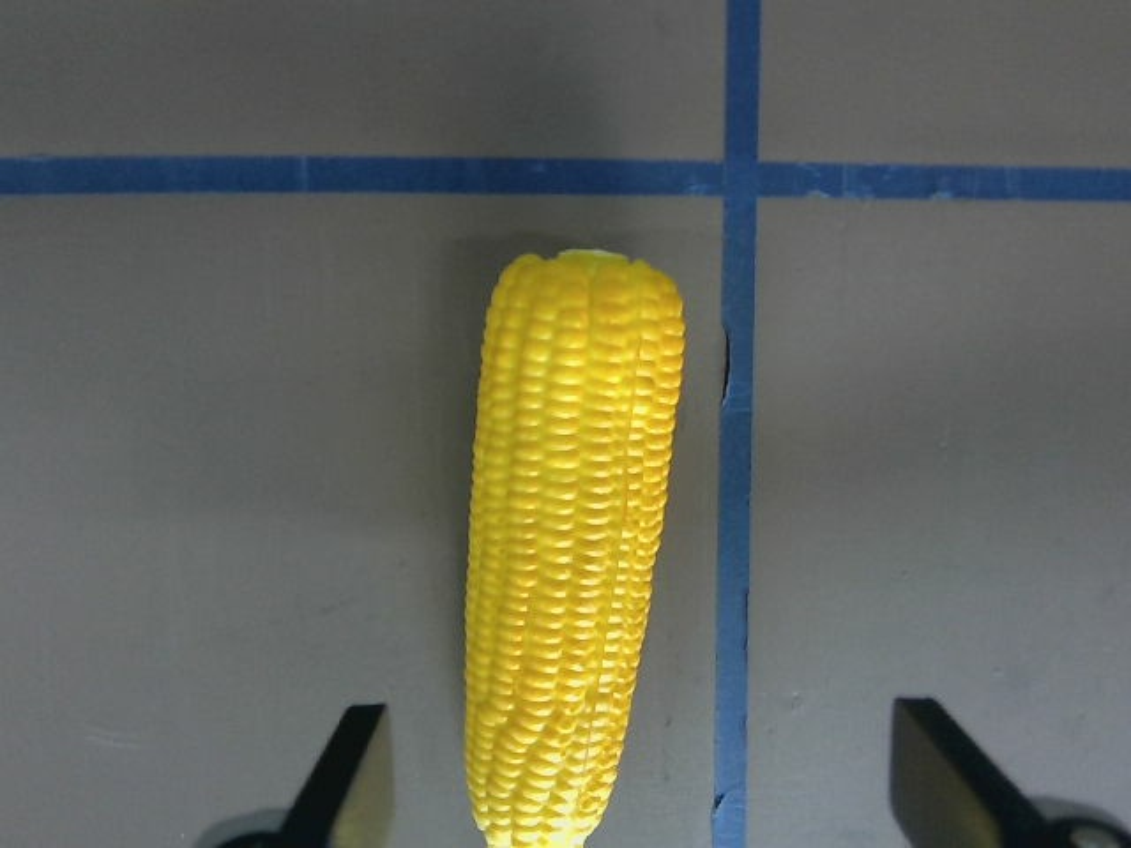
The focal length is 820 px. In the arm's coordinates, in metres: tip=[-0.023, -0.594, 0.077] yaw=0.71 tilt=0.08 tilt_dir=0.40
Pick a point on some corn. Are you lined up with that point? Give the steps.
Corn: pixel (584, 340)
Where the gripper would land: (609, 640)
Gap right in the picture ≈ -0.006 m
Gap up in the picture ≈ 0.073 m
Picture right, in the arm's axes = (cos(yaw), sin(yaw)) = (cos(0.71), sin(0.71)) = (0.758, 0.652)
Picture up, in the arm's axes = (-sin(yaw), cos(yaw)) = (-0.652, 0.758)
Move = gap right × picture right + gap up × picture up = -0.006 × (0.758, 0.652) + 0.073 × (-0.652, 0.758) = (-0.052, 0.051) m
Target = tip + move = (-0.023, -0.594) + (-0.052, 0.051) = (-0.075, -0.543) m
Distance to move = √((-0.052)² + 0.051²) = 0.073 m
Lined up (within 0.02 m)? 0.073 ≥ 0.02, so no
